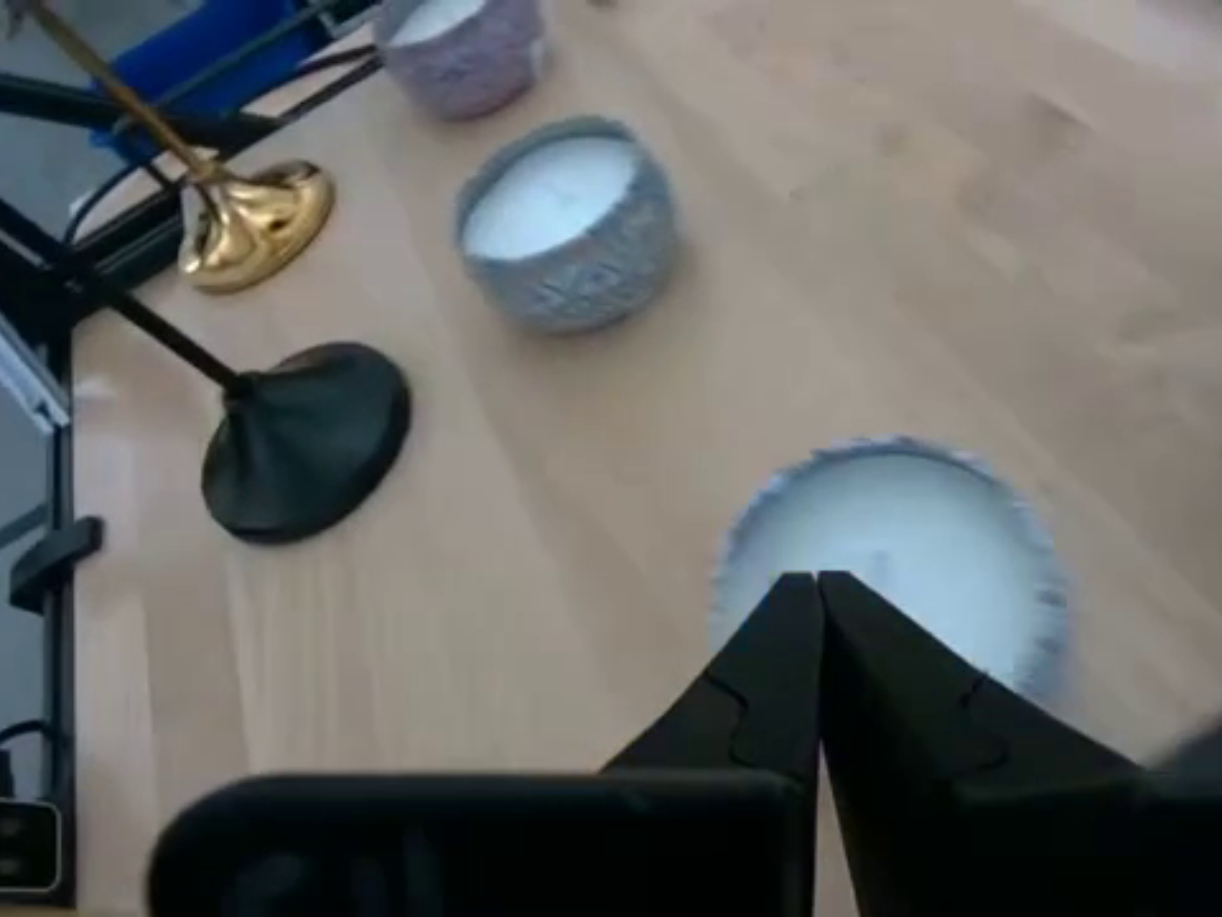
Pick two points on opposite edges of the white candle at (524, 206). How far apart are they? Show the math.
True size ≈ 5.5 cm
Edges: (463, 238), (636, 151)
Size in pixels = √((636 - 463)² + (238 - 151)²) = 194 px
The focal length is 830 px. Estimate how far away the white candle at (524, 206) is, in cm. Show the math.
Distance = focal length · true size / size in pixels = 830 · 5.5 / 194 = 23.5 cm
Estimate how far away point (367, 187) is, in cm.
31.8
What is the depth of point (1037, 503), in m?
0.331
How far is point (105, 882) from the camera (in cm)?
36.8
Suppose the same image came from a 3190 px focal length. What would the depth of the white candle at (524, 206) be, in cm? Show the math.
Distance = focal length · true size / size in pixels = 3190 · 5.5 / 194 = 90.4 cm
